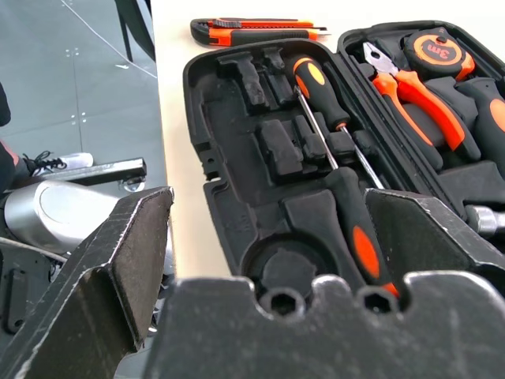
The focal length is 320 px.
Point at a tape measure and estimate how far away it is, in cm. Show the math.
Location: (434, 53)
Edge pixels: (414, 33), (458, 80)
Apparent span = √((458 - 414)² + (80 - 33)²) = 64 px
True span ≈ 6.3 cm
Depth = focal length · true span / apparent span = 320 · 6.3 / 64 = 31.5 cm
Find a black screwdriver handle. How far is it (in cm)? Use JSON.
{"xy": [479, 88], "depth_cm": 26.5}
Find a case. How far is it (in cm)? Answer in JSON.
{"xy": [271, 200], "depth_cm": 22.5}
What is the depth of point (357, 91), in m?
0.260
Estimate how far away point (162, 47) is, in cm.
33.5
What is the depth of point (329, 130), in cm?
25.5
